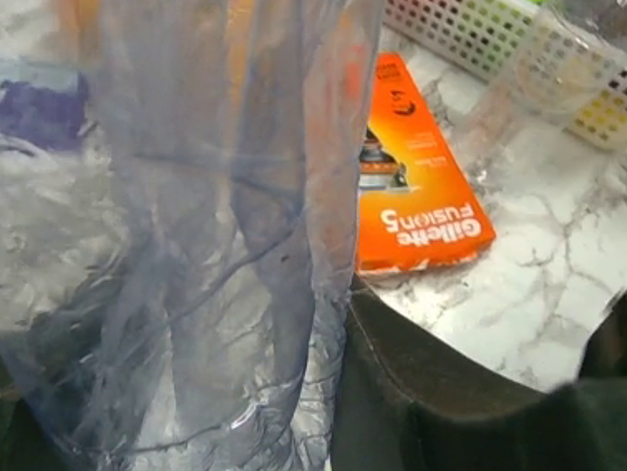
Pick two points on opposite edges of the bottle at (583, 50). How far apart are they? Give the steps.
True size: about 5.7 cm
Endpoints: (540, 10), (612, 77)
Size in the image = sqrt((612 - 540)^2 + (77 - 10)^2) = 98 px
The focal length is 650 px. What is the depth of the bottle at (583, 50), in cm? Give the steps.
Distance from the camera = focal length * true size / size in the image = 650 * 5.7 / 98 = 37.8 cm
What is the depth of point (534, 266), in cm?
44.9
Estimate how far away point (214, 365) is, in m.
0.085
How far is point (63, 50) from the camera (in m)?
0.067
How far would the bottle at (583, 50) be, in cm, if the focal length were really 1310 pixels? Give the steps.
Distance from the camera = focal length * true size / size in the image = 1310 * 5.7 / 98 = 76.2 cm
